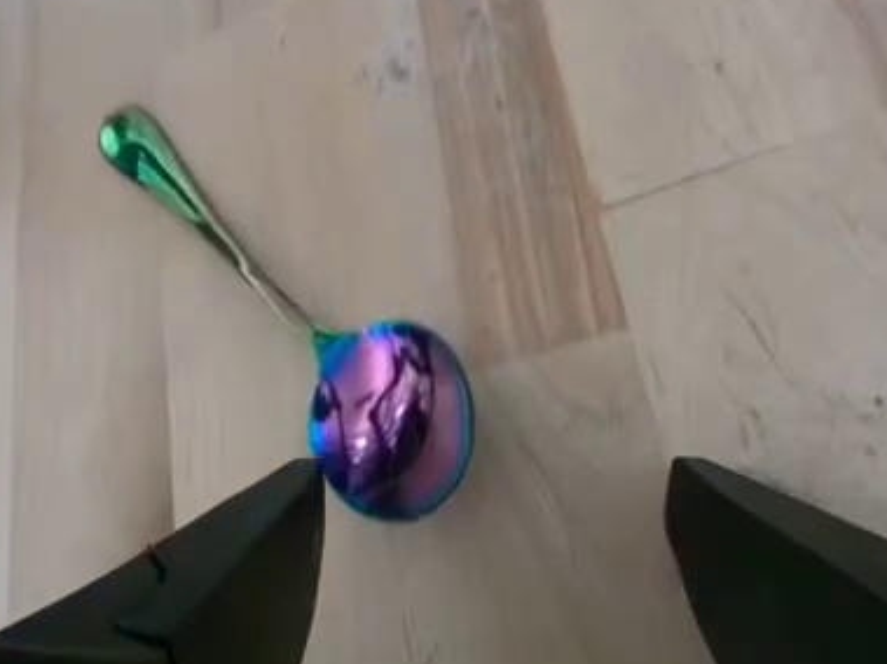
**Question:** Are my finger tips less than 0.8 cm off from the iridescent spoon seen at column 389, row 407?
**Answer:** No.

